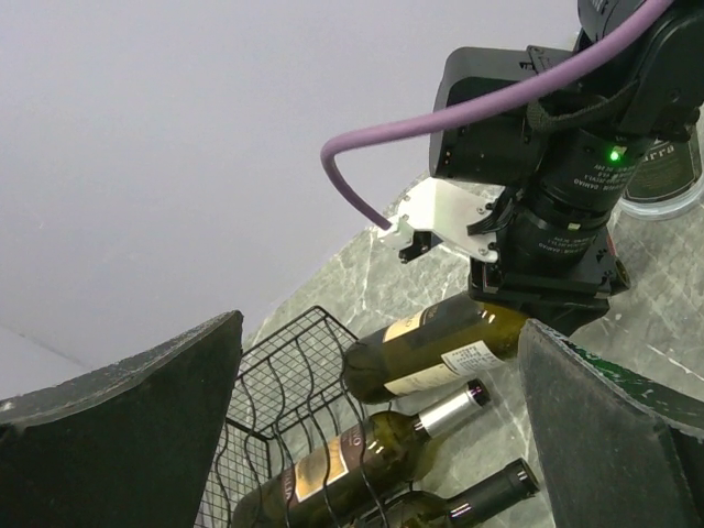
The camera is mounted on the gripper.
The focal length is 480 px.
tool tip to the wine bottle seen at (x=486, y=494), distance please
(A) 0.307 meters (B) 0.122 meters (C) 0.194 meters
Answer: (A)
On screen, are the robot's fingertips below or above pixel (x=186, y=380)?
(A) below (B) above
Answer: (B)
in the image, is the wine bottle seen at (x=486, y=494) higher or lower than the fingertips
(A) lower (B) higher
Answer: (A)
